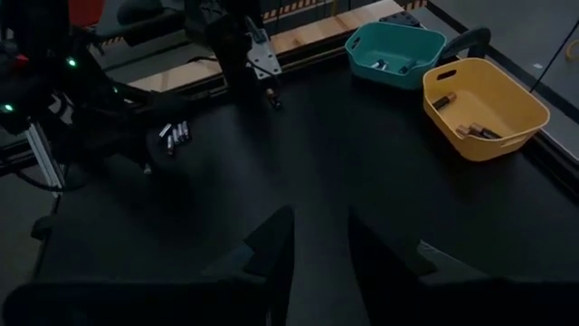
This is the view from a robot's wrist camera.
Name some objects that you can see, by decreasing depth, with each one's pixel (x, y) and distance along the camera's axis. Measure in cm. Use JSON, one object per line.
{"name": "teal plastic basket", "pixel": [397, 44], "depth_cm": 55.4}
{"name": "battery", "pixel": [450, 98], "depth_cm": 46.7}
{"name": "yellow plastic basket", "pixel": [486, 96], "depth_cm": 44.3}

